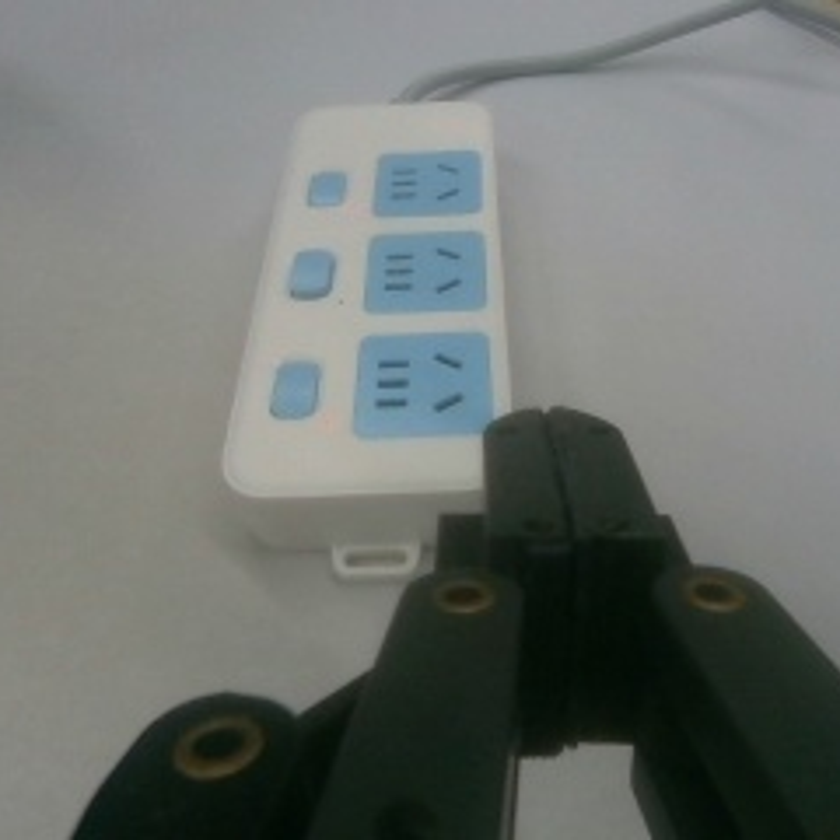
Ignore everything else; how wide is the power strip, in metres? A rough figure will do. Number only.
0.08

